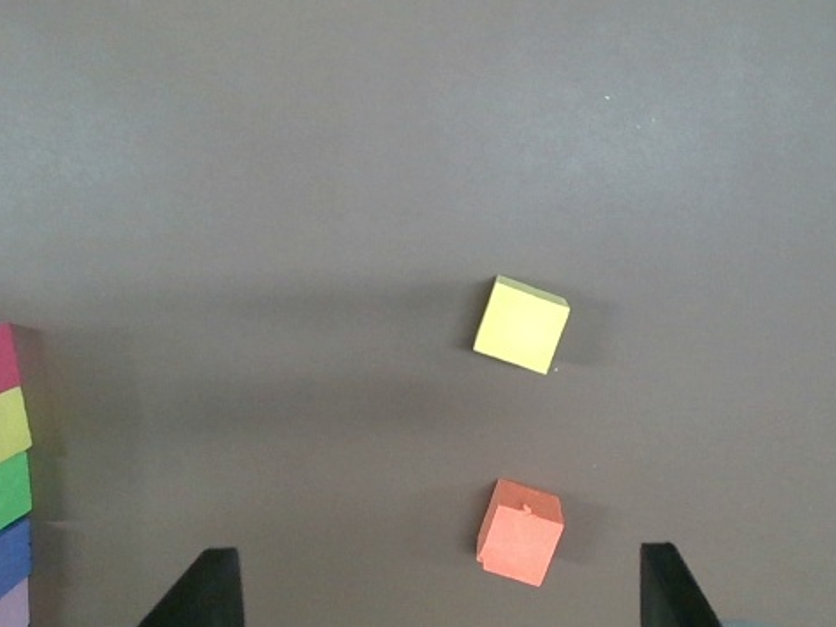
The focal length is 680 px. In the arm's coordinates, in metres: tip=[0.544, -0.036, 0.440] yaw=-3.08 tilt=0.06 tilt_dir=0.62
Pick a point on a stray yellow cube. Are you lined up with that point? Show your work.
Stray yellow cube: pixel (524, 317)
Where the gripper would land: (493, 311)
Offset right in the picture ≈ 0.025 m
Offset up in the picture ≈ -0.005 m
Picture right, in the arm's axes = (cos(yaw), sin(yaw)) = (cos(-3.08), sin(-3.08)) = (-0.998, -0.062)
Picture up, in the arm's axes = (-sin(yaw), cos(yaw)) = (0.062, -0.998)
Move = offset right × picture right + offset up × picture up = 0.025 × (-0.998, -0.062) + (-0.005) × (0.062, -0.998) = (-0.025, 0.003) m
New position = tip + move = (0.544, -0.036) + (-0.025, 0.003) = (0.519, -0.033) m
Length of the move = √((-0.025)² + 0.003²) = 0.025 m
Lined up (within 0.02 m)? 0.025 ≥ 0.02, so no
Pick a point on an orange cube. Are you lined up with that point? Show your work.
Orange cube: pixel (521, 531)
Where the gripper would land: (493, 311)
Offset right in the picture ≈ 0.021 m
Offset up in the picture ≈ -0.188 m
Picture right, in the arm's axes = (cos(yaw), sin(yaw)) = (cos(-3.08), sin(-3.08)) = (-0.998, -0.062)
Picture up, in the arm's axes = (-sin(yaw), cos(yaw)) = (0.062, -0.998)
Move = offset right × picture right + offset up × picture up = 0.021 × (-0.998, -0.062) + (-0.188) × (0.062, -0.998) = (-0.033, 0.186) m
New position = tip + move = (0.544, -0.036) + (-0.033, 0.186) = (0.511, 0.150) m
Length of the move = √((-0.033)² + 0.186²) = 0.189 m
Lined up (within 0.02 m)? 0.189 ≥ 0.02, so no
